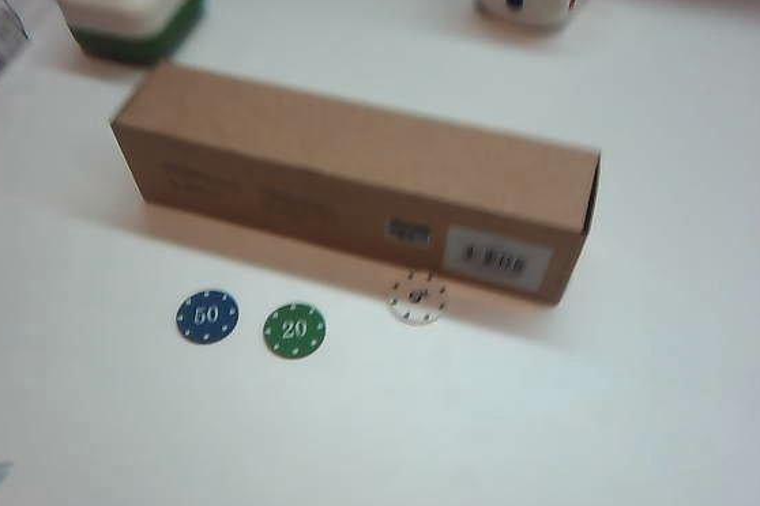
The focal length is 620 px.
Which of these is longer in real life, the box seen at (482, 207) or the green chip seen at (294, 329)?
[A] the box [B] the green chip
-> [A]
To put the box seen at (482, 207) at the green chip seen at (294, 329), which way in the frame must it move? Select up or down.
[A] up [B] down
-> [B]
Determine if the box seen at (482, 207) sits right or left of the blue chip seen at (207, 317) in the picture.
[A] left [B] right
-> [B]
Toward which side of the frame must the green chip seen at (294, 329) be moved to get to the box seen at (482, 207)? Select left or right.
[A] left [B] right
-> [B]
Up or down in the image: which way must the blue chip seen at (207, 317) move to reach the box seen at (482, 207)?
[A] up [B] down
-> [A]
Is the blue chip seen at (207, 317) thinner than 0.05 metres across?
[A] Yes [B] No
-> [A]
